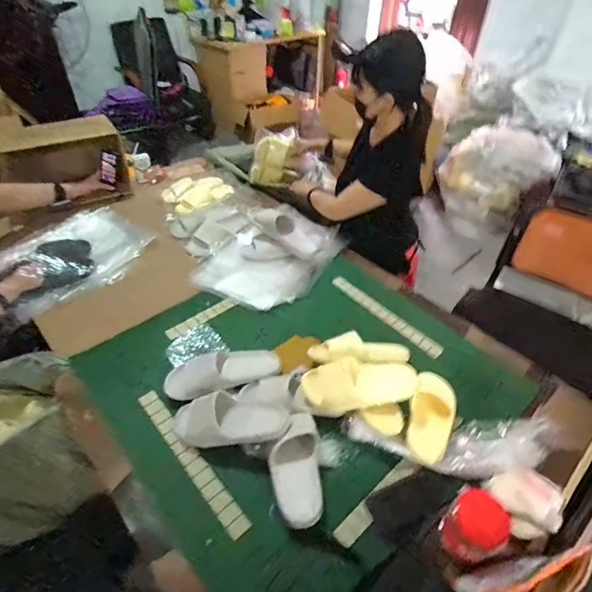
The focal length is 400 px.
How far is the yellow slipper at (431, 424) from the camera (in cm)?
93.2
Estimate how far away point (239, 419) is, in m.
0.849
